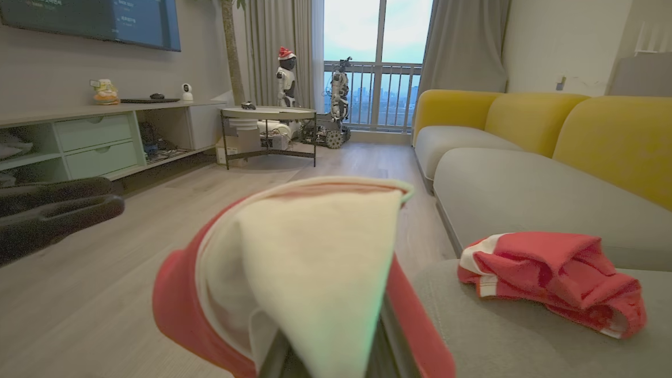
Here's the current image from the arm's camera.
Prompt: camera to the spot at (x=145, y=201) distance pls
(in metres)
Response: 1.71

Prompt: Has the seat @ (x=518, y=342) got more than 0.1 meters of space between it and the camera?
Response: Yep

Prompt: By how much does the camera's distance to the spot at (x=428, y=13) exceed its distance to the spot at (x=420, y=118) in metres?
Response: 0.61

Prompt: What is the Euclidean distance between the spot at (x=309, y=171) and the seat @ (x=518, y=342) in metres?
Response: 2.12

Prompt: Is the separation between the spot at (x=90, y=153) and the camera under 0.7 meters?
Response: Nope

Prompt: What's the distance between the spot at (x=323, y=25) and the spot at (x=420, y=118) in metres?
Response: 1.94

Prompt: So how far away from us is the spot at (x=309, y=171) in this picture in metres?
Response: 2.39

